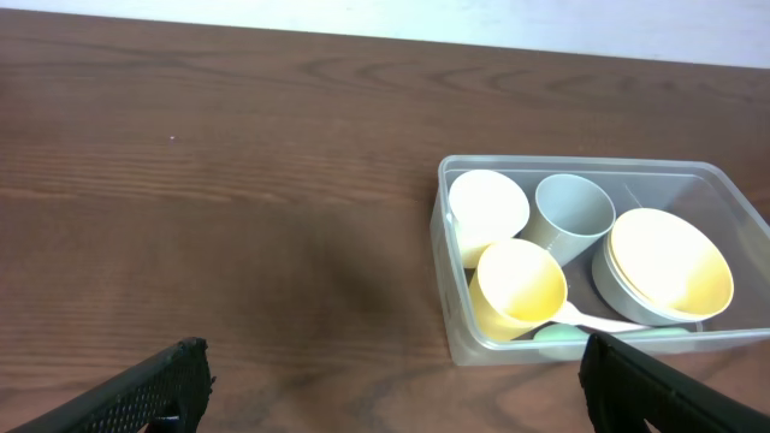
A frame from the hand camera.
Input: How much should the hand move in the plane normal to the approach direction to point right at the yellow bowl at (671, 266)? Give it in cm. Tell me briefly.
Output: Go 29.6 centimetres right and 15.1 centimetres down.
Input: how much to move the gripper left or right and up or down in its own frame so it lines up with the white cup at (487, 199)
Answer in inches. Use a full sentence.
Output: It's 3.7 inches right and 3.0 inches down in the gripper's frame.
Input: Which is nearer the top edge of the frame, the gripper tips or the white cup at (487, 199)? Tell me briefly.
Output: The white cup at (487, 199) is closer to the top edge than the gripper tips.
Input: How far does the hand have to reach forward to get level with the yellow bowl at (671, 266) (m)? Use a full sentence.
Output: Ignoring sideways offset, the yellow bowl at (671, 266) is ahead of the fingertips along the tool axis by 0.270 metres.
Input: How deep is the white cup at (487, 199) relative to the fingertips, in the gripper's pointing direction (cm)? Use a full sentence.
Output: Along the tool axis, the white cup at (487, 199) sits beyond the tool tip by 27.2 centimetres.
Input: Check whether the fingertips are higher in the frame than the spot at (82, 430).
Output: Yes.
